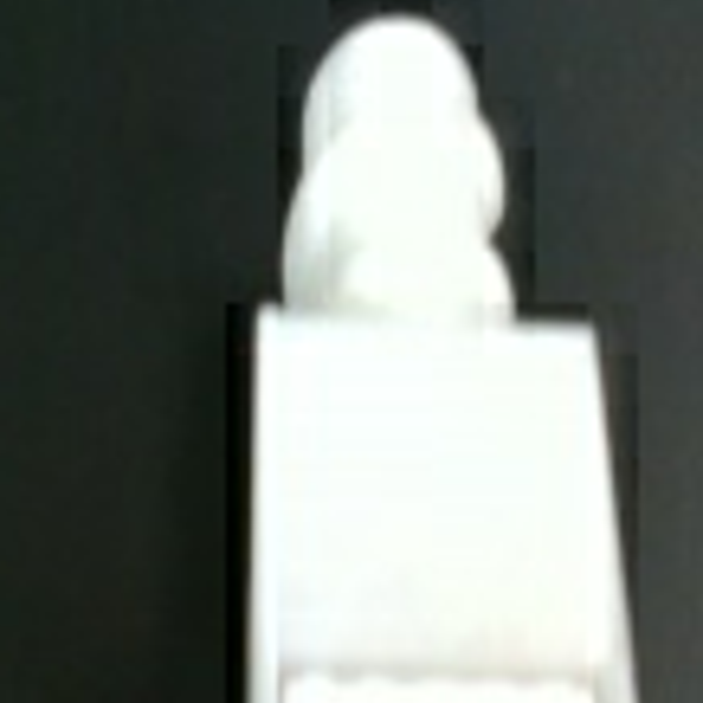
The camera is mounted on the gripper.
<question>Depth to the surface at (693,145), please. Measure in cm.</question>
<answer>14.2 cm</answer>
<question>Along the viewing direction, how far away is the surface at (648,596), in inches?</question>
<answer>4.7 in</answer>
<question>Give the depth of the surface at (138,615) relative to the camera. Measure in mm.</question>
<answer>112 mm</answer>
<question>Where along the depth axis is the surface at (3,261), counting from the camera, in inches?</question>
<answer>4.9 in</answer>
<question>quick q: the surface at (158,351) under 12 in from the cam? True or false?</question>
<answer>true</answer>
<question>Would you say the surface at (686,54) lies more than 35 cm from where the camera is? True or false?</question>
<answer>false</answer>
